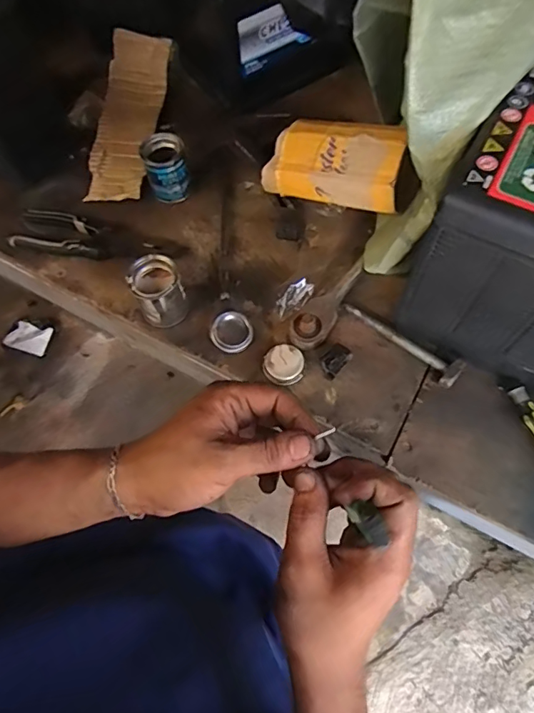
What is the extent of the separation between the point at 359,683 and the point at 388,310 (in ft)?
1.218

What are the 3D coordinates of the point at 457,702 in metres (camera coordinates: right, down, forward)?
(0.451, 0.819, 1.136)

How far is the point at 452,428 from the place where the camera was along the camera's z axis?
0.480 metres

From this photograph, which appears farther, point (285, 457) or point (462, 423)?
point (462, 423)

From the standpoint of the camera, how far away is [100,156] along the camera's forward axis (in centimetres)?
65.0

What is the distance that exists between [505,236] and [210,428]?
25.1cm

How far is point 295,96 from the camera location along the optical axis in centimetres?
72.5

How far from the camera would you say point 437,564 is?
4.392ft

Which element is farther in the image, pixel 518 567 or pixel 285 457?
pixel 518 567

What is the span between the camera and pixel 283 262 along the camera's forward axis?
0.577m

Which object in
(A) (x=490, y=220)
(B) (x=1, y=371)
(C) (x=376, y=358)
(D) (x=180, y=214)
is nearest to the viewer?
(A) (x=490, y=220)

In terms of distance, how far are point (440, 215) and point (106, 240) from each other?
0.391 m

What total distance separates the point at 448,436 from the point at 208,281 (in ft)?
1.021

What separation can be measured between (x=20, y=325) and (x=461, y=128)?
1604 millimetres

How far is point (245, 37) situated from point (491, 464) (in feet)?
1.900

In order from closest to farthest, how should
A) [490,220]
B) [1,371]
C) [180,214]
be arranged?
[490,220]
[180,214]
[1,371]

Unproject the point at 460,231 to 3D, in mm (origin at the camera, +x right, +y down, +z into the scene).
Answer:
(148, -96, 367)

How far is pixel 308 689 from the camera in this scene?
0.928ft

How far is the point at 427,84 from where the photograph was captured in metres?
0.379

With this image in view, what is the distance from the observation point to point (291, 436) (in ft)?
0.992

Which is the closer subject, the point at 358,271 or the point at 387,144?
the point at 387,144

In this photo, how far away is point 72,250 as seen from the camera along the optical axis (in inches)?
22.66

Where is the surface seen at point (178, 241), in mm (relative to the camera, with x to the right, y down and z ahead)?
(-110, -142, 593)
